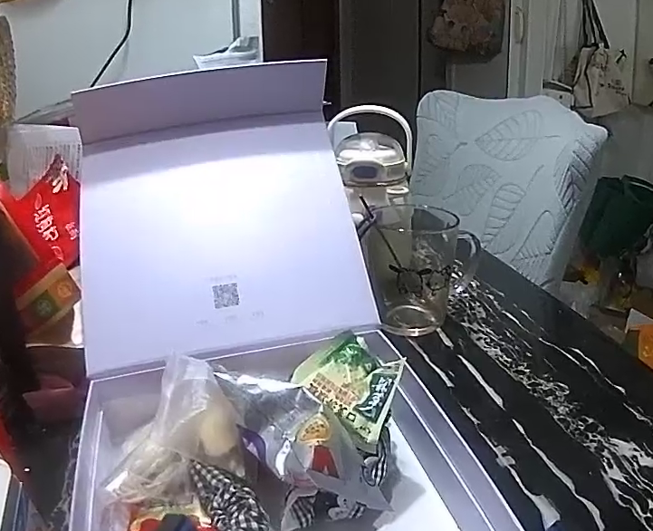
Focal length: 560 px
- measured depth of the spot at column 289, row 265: 43 centimetres
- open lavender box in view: yep
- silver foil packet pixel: column 296, row 443
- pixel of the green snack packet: column 355, row 384
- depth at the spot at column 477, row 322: 55 centimetres
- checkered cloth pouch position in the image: column 237, row 516
